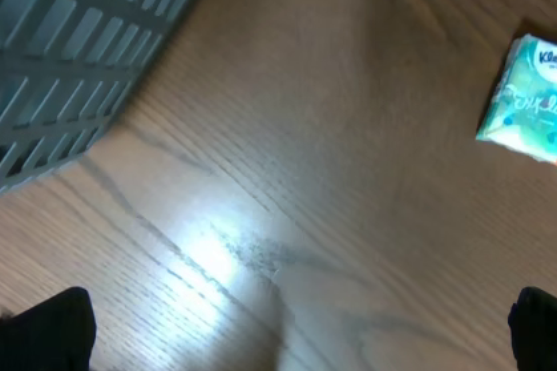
Input: Is the grey basket at (x=27, y=9) at a distance of less than 80 mm from the tips of the gripper fingers?
Output: No.
Input: How far does the TCP still need to travel forward to reach the level of the teal tissue pack at (x=532, y=116)?
Output: Looking down the gripper's axis, the fingertips are behind the teal tissue pack at (x=532, y=116) by 198 mm.
Input: Is the teal tissue pack at (x=532, y=116) left or right of the robot hand?
Output: To reach the teal tissue pack at (x=532, y=116), the hand has to go right.
